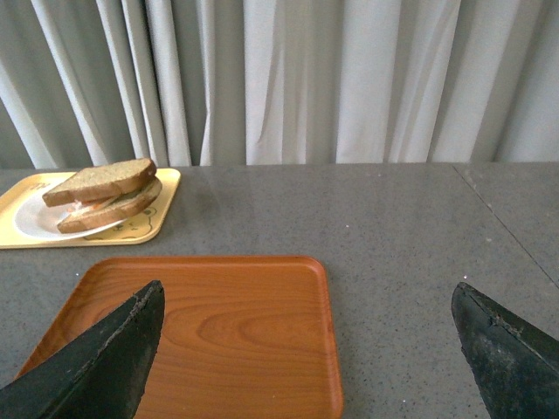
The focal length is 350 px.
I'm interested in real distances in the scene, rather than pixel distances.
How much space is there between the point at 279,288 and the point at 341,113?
0.38 metres

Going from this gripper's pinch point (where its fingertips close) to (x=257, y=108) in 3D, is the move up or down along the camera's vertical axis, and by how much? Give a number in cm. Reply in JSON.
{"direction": "up", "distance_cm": 21.3}

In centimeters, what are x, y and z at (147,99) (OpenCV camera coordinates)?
(-24.2, -20.8, 63.2)

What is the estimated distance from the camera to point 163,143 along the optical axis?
0.70 metres

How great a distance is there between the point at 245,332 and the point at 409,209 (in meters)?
0.34

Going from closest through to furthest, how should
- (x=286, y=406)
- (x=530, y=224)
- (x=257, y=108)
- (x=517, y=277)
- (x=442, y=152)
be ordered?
(x=286, y=406) < (x=517, y=277) < (x=530, y=224) < (x=257, y=108) < (x=442, y=152)

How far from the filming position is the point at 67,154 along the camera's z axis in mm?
735

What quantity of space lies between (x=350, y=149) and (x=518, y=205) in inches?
11.89

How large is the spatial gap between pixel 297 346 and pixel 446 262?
24.2 centimetres

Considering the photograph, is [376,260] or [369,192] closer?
[376,260]

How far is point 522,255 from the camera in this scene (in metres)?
0.47

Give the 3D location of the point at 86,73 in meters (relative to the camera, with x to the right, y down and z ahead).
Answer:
(-0.354, -0.257, 0.632)

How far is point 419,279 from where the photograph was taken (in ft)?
1.44

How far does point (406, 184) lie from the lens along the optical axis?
2.089ft

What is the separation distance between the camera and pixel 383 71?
58.6 centimetres

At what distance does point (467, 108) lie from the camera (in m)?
0.63

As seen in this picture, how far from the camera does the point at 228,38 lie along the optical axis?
23.25 inches

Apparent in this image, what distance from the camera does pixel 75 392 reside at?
62mm

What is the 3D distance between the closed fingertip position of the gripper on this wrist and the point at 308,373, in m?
0.27

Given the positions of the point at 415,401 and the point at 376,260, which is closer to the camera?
the point at 415,401

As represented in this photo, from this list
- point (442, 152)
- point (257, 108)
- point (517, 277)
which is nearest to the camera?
point (517, 277)

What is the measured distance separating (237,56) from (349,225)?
0.35 m

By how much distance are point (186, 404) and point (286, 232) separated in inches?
10.76

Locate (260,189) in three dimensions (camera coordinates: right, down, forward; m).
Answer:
(-0.035, -0.043, 0.629)

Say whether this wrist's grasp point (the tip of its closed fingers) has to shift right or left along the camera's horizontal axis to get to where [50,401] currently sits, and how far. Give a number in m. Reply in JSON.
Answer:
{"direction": "left", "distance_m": 0.047}

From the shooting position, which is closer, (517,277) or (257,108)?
(517,277)

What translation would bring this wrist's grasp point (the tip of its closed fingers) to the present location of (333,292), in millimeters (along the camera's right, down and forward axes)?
(57, 73, 321)
